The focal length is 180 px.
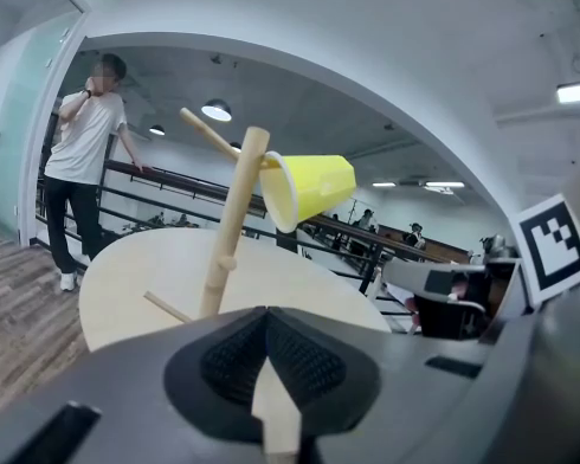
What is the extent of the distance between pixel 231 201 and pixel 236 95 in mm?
4356

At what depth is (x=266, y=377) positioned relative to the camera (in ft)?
0.872

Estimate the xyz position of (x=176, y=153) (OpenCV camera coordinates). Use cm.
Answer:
(-350.9, -246.3, 462.3)

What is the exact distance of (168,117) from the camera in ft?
13.403

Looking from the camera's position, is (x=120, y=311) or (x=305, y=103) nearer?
(x=120, y=311)

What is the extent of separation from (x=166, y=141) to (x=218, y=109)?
146.87 inches

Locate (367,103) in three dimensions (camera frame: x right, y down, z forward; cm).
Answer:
(72.2, -113.0, 133.2)

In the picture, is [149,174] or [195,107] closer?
[149,174]

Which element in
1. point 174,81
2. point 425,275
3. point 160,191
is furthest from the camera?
point 160,191

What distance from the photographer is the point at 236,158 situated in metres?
0.146

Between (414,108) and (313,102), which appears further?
(313,102)

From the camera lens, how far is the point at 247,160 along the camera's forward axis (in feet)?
0.473

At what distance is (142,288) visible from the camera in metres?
0.331

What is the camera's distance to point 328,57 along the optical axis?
1.042 metres

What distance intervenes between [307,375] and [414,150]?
5.182 metres

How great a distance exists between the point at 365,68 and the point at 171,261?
1.889 meters

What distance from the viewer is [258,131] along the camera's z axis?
0.459ft

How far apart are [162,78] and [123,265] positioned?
4696mm

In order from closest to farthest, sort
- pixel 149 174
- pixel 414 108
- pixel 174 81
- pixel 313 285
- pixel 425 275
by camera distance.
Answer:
pixel 425 275
pixel 313 285
pixel 149 174
pixel 414 108
pixel 174 81

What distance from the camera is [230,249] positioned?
0.161 meters

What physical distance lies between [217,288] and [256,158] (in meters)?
0.132

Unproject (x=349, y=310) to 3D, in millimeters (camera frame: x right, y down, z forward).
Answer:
(215, 280, 606)

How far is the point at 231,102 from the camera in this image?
11.302ft
